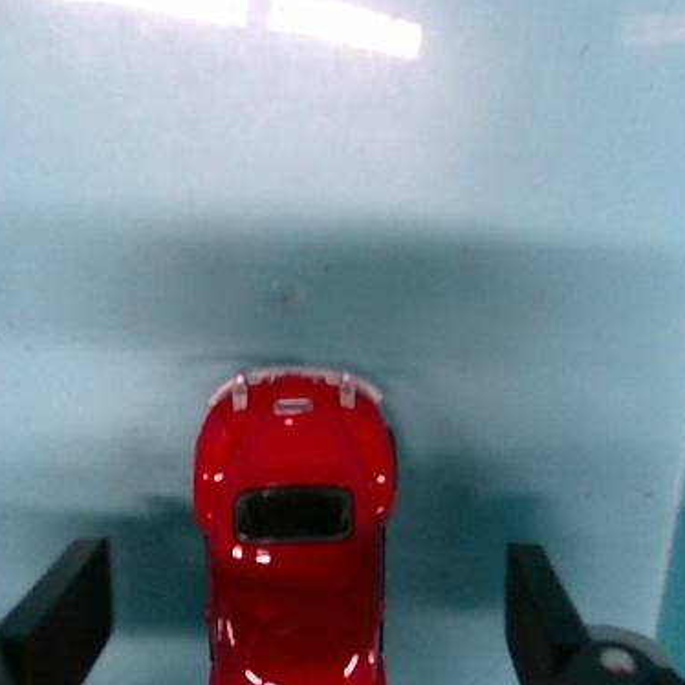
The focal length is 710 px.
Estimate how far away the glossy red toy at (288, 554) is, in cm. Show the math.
True span ≈ 3.7 cm
Edge pixels: (207, 554), (383, 554)
Span in the image = 383 − 207 = 176 px
Distance = focal length × true span / span in the image = 710 × 3.7 / 176 = 14.9 cm
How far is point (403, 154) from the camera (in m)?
0.164
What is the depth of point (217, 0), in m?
0.153
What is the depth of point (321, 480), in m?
0.144
